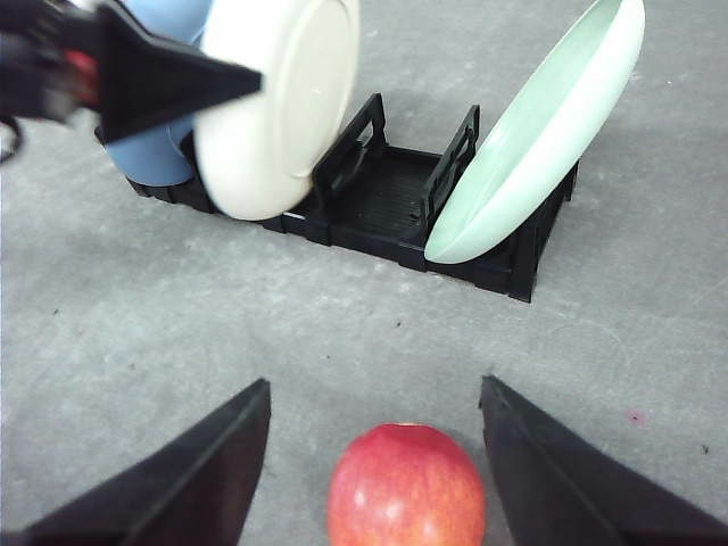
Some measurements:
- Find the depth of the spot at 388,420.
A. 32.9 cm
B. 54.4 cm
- A
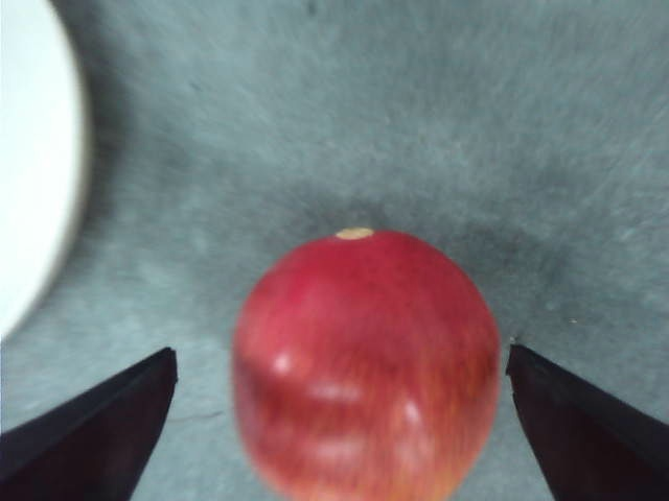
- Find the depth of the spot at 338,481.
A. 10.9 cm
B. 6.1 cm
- A
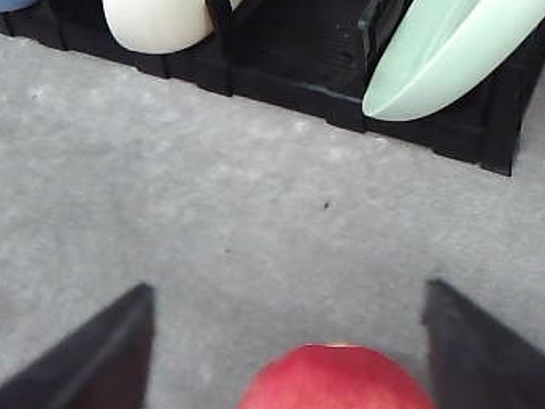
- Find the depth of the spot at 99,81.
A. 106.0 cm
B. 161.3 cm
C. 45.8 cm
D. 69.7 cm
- C
